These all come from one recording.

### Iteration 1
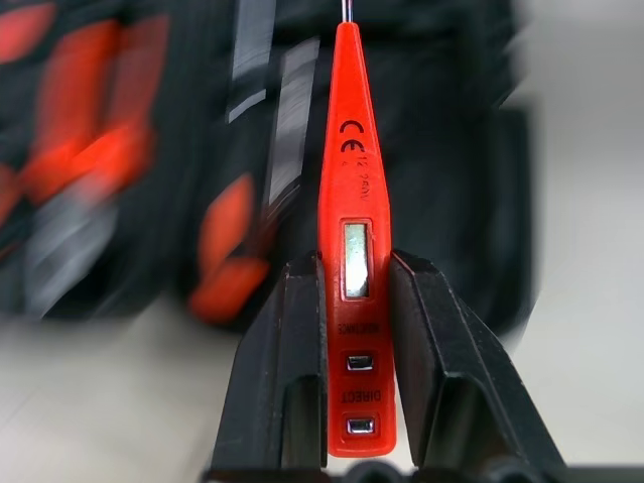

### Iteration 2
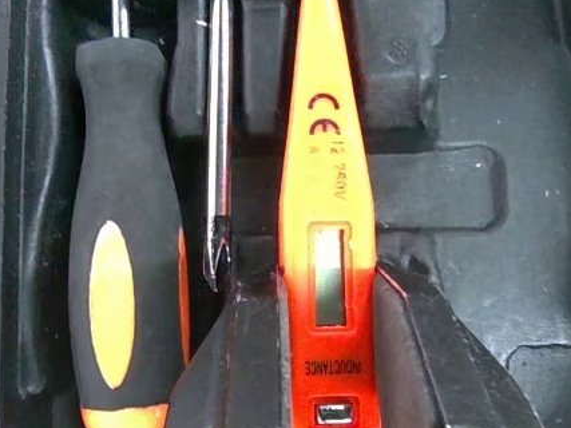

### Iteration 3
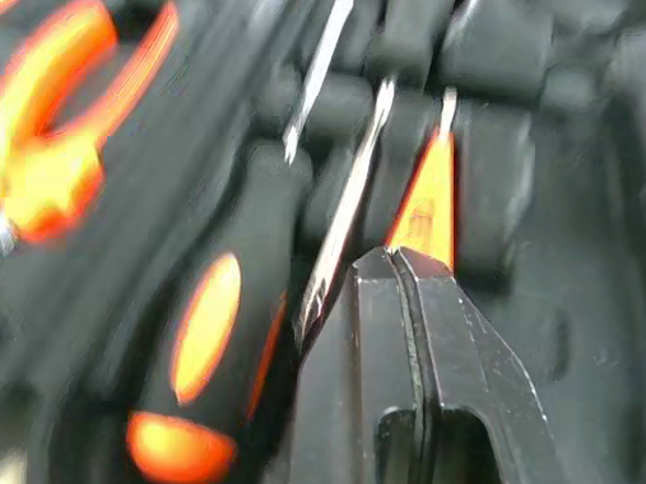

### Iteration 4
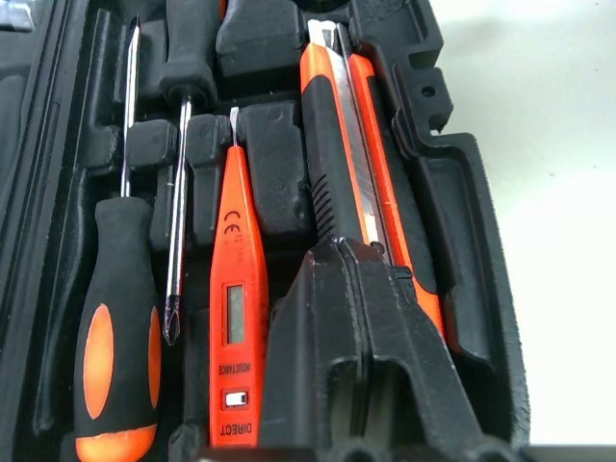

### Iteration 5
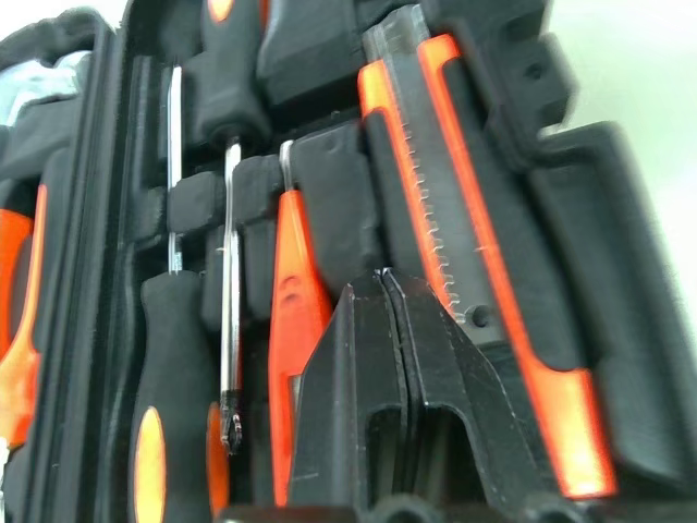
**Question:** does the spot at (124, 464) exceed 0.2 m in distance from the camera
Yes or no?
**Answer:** no

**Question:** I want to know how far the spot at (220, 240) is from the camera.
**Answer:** 0.12 m

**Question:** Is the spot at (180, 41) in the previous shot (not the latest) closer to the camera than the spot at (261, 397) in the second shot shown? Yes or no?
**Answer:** no

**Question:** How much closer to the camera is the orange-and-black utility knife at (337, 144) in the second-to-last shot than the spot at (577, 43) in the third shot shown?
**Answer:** 0.05 m

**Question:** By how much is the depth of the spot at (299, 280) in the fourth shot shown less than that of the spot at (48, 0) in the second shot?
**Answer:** 0.03 m

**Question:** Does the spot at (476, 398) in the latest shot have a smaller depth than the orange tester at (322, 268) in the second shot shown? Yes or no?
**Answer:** yes

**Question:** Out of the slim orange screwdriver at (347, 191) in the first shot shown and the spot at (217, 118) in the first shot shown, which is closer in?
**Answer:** the slim orange screwdriver at (347, 191) in the first shot shown

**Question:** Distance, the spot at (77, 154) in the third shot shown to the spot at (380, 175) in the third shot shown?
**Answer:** 0.08 m

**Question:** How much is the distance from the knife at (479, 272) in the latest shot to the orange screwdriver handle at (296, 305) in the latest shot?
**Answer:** 0.04 m

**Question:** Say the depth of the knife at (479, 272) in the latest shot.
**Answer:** 0.10 m

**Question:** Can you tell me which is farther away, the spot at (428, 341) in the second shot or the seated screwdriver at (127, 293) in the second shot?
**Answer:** the seated screwdriver at (127, 293) in the second shot

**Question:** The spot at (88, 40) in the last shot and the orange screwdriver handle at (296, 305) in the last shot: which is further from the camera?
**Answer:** the spot at (88, 40) in the last shot

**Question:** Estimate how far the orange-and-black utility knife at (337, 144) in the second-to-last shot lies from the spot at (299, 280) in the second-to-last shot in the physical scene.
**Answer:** 0.06 m

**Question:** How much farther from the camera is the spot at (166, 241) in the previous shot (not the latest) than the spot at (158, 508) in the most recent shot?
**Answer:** 0.03 m

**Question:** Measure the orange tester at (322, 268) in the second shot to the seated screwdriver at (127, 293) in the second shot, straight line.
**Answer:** 0.04 m

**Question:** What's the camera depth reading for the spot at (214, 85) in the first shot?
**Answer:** 0.17 m

